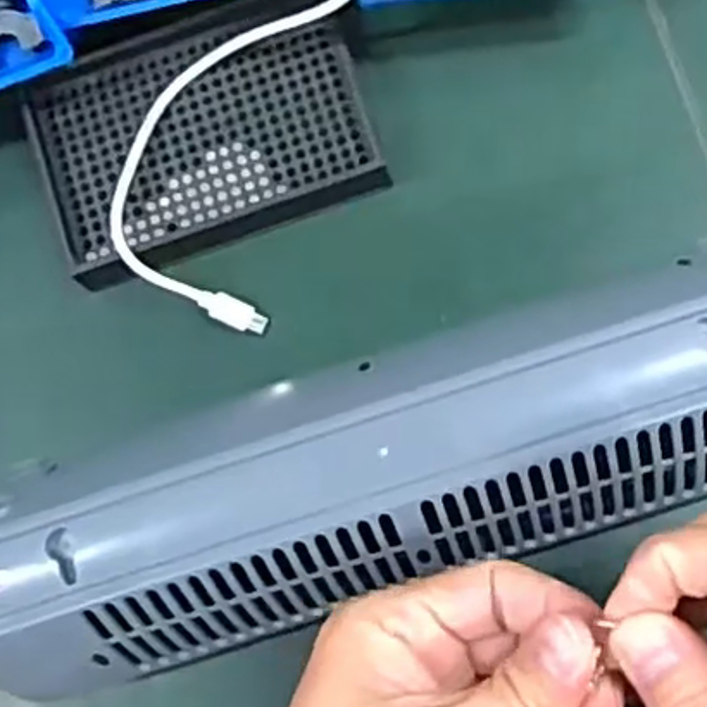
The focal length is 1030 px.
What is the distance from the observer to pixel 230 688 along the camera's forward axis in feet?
1.372

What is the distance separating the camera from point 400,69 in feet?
1.428

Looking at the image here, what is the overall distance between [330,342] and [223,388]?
0.048m

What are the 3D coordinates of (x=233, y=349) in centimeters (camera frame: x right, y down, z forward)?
(-4.9, -0.2, 42.6)

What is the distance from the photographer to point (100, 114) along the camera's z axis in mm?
442

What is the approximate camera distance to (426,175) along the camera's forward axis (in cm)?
43.0

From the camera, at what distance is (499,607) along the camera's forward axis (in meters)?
0.312

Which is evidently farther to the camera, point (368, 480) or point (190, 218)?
point (190, 218)

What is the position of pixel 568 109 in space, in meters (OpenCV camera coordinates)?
(0.089, -0.101, 0.425)

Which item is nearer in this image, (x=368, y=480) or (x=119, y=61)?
(x=368, y=480)

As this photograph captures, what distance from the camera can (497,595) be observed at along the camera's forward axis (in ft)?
1.024

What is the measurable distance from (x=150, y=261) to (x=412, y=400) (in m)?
0.147

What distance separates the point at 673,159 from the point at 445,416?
164mm

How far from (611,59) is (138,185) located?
0.663 ft

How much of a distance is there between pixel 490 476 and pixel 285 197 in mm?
161

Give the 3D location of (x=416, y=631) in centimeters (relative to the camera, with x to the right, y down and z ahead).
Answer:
(1.9, 8.4, 30.7)

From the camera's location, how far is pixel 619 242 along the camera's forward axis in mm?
412

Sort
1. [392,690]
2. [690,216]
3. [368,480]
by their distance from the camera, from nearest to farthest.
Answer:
[392,690]
[368,480]
[690,216]

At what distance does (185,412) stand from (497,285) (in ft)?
0.460

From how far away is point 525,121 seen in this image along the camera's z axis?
427 mm

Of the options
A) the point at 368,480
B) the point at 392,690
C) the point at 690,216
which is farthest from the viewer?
the point at 690,216

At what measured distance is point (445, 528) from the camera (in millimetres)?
338
